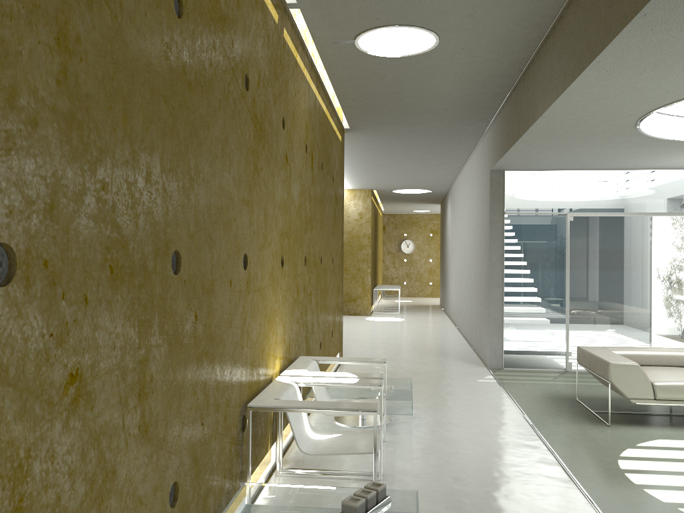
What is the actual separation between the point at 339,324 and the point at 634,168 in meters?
4.45

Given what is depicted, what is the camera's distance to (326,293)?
669 cm

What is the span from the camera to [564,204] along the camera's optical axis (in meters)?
7.97

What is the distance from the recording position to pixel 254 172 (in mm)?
3485

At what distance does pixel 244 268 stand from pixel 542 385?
16.0 ft

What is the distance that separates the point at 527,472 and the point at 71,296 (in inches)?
138

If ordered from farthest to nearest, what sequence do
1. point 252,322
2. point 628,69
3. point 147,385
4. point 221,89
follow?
point 628,69 → point 252,322 → point 221,89 → point 147,385

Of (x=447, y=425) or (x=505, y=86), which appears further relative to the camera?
(x=505, y=86)

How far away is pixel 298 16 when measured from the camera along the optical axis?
4836 millimetres

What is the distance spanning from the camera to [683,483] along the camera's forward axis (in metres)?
3.93

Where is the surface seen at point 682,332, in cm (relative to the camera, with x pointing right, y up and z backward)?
(446, -99, -777)

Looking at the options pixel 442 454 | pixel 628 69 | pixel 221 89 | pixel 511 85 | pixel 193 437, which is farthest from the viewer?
pixel 511 85

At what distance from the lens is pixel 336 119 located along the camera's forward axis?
299 inches

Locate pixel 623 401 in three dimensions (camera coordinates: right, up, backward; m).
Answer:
(2.95, -1.52, -6.20)

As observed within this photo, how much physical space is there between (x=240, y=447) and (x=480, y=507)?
4.84ft

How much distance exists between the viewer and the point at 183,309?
238 cm

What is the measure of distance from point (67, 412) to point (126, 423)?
36 centimetres

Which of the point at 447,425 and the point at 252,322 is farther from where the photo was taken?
the point at 447,425

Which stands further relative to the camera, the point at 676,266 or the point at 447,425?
the point at 676,266

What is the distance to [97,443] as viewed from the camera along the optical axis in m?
1.72

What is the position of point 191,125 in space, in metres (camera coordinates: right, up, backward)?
(-0.62, 0.54, -2.45)

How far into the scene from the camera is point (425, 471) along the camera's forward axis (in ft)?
13.5

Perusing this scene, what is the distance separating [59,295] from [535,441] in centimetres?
424
